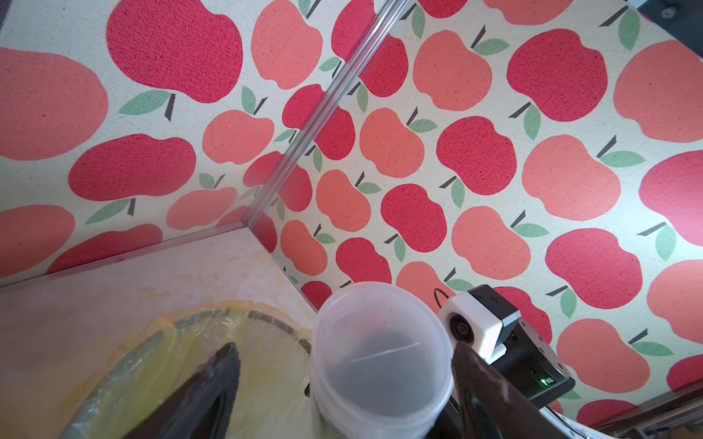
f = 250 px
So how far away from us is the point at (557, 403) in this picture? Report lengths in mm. 616 mm.
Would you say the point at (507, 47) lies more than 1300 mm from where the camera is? No.
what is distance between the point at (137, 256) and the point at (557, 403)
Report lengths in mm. 1041 mm.
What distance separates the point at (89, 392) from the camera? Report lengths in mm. 159 mm.
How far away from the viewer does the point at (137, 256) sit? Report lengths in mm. 518 mm.
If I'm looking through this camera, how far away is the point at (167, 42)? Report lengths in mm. 323 mm.
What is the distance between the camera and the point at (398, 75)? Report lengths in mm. 621 mm.
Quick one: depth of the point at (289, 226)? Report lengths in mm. 803 mm.
